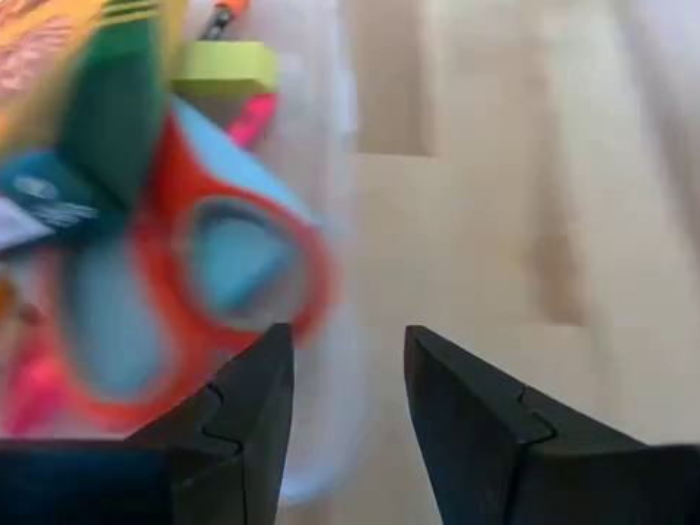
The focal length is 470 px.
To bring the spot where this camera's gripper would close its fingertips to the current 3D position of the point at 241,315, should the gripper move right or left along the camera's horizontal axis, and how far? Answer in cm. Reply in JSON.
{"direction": "left", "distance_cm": 3.2}

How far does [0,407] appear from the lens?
0.437 ft

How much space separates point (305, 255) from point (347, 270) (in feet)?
0.095

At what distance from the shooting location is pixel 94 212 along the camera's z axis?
0.377ft

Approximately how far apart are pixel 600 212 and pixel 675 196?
1.28 inches

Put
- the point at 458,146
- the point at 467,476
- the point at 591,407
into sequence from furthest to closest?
1. the point at 458,146
2. the point at 591,407
3. the point at 467,476

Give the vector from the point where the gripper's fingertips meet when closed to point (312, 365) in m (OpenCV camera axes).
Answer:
(-0.013, 0.012, 0.037)

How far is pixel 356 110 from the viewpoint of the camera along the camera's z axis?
19.7 cm

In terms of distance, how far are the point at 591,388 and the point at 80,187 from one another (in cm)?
15.6

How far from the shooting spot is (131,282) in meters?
0.127

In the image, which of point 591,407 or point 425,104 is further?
point 425,104

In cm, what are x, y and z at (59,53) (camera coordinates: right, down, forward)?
(-7.4, -5.4, 11.5)

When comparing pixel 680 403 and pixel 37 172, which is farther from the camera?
pixel 680 403

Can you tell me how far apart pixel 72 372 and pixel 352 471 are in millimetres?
82

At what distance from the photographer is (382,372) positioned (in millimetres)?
148

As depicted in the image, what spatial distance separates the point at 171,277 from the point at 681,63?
0.240m

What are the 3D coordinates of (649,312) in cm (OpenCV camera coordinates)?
(10.0, 1.7, 16.5)

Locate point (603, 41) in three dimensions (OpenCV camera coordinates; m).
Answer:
(0.116, -0.102, 0.226)

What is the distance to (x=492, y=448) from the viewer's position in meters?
0.068

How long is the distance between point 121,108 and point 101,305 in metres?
0.053

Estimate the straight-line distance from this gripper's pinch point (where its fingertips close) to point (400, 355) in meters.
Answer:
0.044

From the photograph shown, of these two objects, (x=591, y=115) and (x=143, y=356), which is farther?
(x=591, y=115)

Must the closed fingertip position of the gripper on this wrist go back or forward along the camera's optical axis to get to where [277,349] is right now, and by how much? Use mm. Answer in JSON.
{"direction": "back", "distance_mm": 21}

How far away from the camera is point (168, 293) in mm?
127

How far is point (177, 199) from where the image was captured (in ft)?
0.433

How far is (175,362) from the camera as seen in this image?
124mm

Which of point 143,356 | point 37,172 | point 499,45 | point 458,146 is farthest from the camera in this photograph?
point 499,45
